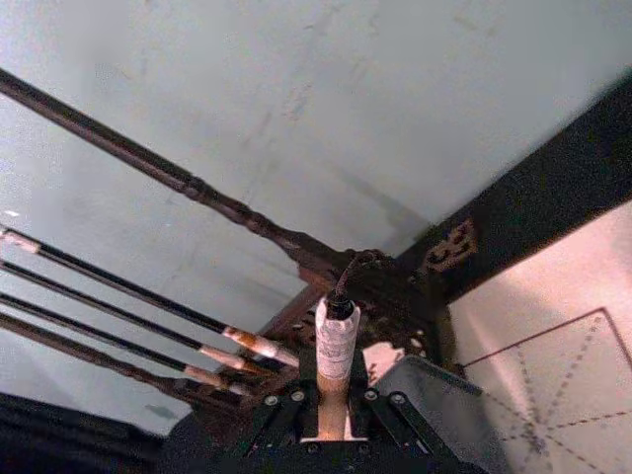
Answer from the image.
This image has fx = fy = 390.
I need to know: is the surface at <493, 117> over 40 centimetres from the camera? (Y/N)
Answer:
N
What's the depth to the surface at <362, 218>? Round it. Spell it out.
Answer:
thirty-seven centimetres
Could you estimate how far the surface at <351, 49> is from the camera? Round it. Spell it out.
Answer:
twenty-seven centimetres
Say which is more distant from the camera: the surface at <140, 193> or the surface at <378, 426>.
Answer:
the surface at <140, 193>
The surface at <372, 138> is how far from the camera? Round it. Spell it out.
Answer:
thirty-one centimetres
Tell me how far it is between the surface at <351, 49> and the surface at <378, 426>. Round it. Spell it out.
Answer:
twenty-three centimetres
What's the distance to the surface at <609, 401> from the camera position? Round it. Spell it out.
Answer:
eighteen centimetres
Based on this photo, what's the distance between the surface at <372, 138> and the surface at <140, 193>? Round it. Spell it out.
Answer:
twenty-three centimetres
